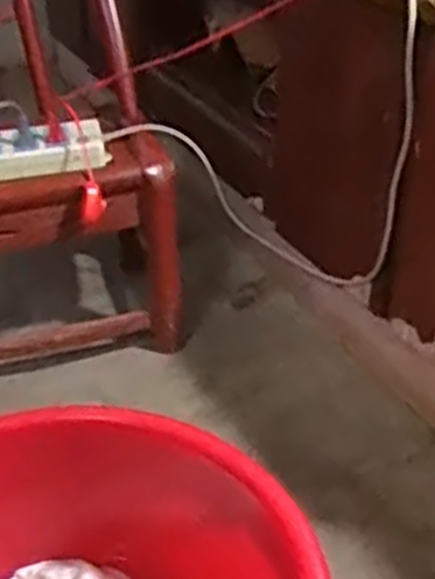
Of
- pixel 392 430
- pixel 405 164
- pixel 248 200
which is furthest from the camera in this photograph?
pixel 248 200

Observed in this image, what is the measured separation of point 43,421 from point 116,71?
2.191ft

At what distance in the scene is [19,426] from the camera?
698 millimetres

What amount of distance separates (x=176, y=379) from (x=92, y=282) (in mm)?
338

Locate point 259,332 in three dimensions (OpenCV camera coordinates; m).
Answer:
(0.065, 0.068, 1.350)

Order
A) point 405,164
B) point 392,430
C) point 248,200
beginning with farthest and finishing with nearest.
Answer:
point 248,200
point 392,430
point 405,164

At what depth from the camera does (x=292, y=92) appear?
129.9 centimetres

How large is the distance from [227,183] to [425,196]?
1.296 feet

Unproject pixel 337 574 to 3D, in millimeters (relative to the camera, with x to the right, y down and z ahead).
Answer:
(134, 317, 940)

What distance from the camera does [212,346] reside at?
1340mm

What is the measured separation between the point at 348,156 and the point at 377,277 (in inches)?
11.26

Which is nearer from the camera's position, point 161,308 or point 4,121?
point 4,121

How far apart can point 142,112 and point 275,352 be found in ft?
1.369

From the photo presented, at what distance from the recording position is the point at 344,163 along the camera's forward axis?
1.367 meters

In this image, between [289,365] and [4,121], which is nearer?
[4,121]

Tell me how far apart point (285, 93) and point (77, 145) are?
12.86 inches

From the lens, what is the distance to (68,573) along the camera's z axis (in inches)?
29.37

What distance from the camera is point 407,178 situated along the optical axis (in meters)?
1.057

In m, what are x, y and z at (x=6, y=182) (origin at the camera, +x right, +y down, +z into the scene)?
(-0.278, -0.140, 1.133)

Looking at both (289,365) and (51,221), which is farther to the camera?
(289,365)

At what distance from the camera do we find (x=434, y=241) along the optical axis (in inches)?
42.35

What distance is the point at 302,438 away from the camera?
1214 millimetres

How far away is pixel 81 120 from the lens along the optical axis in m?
1.197
